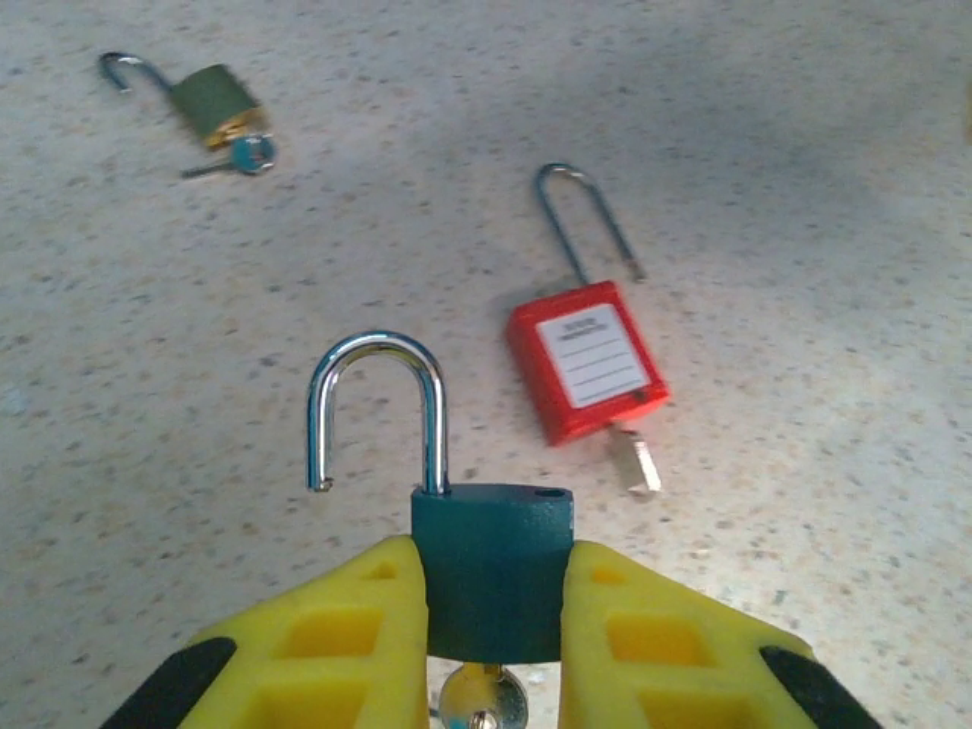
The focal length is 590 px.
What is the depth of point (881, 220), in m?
0.260
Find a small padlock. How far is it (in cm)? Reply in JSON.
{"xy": [214, 102], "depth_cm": 20.7}
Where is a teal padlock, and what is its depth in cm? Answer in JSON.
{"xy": [494, 542], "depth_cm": 8.7}
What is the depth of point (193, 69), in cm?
22.3
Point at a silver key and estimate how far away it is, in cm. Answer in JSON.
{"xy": [251, 152], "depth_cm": 20.7}
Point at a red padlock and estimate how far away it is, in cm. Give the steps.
Location: (593, 378)
Opposite edges: (509, 345), (633, 320)
Span in pixels = √((633 − 509)² + (345 − 320)²) = 126 px
Real span ≈ 4.2 cm
Depth = focal length × real span / span in pixels = 590 × 4.2 / 126 = 19.7 cm
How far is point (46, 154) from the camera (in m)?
0.201
